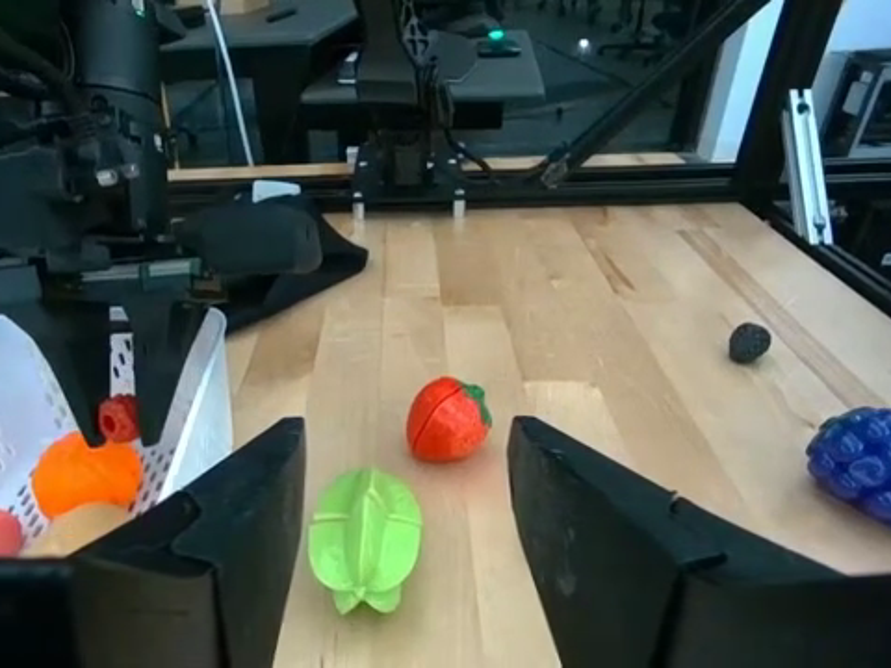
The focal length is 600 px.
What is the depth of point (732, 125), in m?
2.945
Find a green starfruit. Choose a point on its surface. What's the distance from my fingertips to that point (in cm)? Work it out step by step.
Where the fingertips would meet: pixel (412, 445), depth ~ 11.0 cm
Green starfruit: pixel (364, 535), depth ~ 25.1 cm
Forward = object depth - fingertip depth = 25.1 - 11.0 = 14.1 cm
Right of the fingertips ~ -0.7 cm
Down from the fingertips ~ 6.3 cm
Straight-line distance = sqrt(forward**2 + right**2 + down**2) = sqrt(14.1**2 + (-0.7)**2 + 6.3**2) = 15.5 cm
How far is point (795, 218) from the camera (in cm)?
56.8
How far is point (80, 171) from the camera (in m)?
0.213
